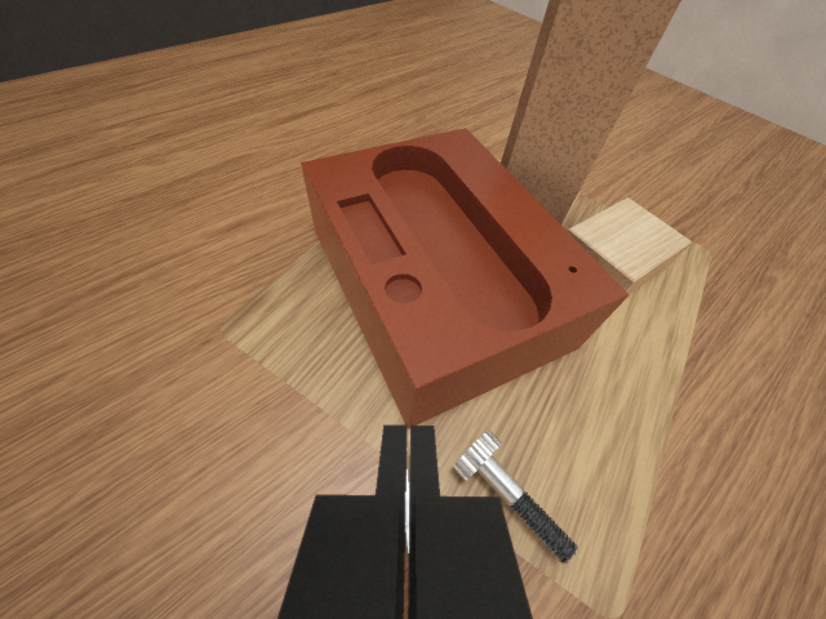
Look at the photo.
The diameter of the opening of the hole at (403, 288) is 2.0 cm.
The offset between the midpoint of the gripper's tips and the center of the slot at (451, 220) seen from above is 15.4 cm.
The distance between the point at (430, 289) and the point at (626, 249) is 17.0 cm.
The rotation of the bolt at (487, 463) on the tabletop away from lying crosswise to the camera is 48 deg.
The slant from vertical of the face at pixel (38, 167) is 90 deg.
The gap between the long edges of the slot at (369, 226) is 2.2 cm.
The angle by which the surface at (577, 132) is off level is 90 deg.
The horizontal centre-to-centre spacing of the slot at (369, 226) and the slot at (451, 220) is 5.1 cm.
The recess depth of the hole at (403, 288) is 0.5 cm.
